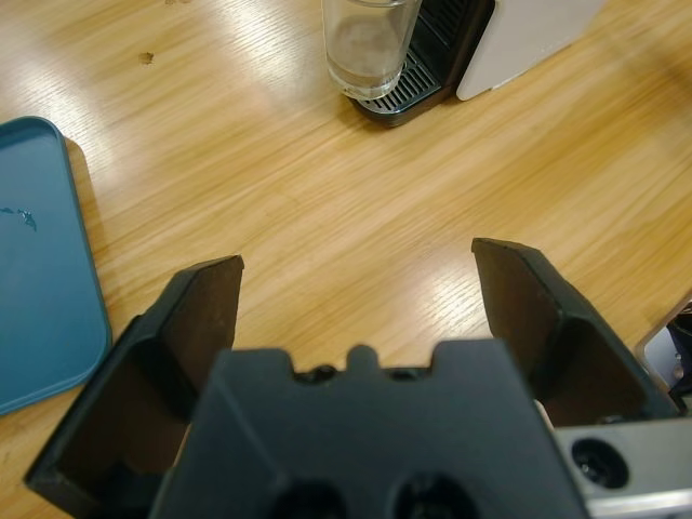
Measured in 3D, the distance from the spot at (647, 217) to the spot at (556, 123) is 126 mm.
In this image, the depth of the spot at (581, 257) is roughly 290 mm.
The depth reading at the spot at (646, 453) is 46 mm.
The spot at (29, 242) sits 254 mm from the camera.
